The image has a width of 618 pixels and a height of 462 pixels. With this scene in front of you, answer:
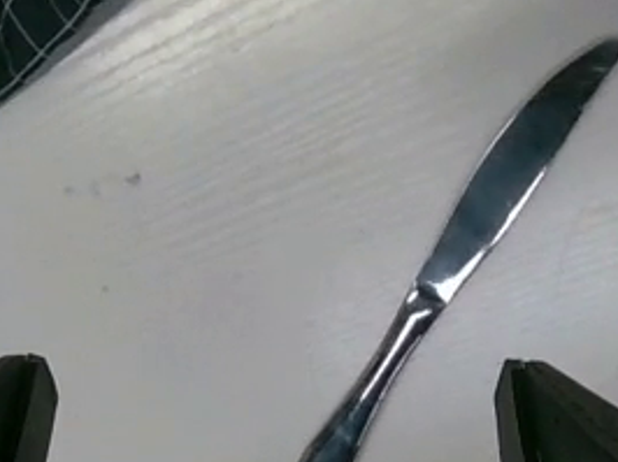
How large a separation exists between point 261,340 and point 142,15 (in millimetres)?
113

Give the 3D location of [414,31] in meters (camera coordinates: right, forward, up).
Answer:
(0.028, 0.247, 0.054)

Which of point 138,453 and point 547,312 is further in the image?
point 138,453

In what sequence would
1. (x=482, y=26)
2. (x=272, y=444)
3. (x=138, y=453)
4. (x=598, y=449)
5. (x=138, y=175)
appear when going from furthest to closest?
(x=138, y=453) > (x=272, y=444) > (x=138, y=175) > (x=482, y=26) > (x=598, y=449)

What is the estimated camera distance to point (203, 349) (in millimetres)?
320

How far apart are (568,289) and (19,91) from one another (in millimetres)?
184

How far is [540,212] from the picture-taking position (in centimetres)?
25.7

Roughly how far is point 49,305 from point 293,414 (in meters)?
0.10

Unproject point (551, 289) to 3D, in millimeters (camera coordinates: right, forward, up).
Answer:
(71, 266, -17)

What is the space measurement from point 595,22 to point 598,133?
3.0cm

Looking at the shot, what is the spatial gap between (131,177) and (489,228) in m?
0.12

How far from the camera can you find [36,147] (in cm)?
30.7

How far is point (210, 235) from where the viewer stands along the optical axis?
0.30 meters

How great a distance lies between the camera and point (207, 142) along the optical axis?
0.930 ft

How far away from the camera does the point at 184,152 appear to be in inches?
11.35

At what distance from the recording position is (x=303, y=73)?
0.26 meters

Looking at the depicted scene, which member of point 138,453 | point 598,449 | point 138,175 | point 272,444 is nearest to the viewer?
point 598,449

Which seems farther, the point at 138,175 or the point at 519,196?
the point at 138,175

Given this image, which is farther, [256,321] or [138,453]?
[138,453]

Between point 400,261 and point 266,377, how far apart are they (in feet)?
0.23

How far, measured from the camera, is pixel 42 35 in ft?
0.87

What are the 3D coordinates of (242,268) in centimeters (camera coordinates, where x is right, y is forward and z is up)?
(-2.2, 30.0, -1.2)

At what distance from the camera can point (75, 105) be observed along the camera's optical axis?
0.965 ft
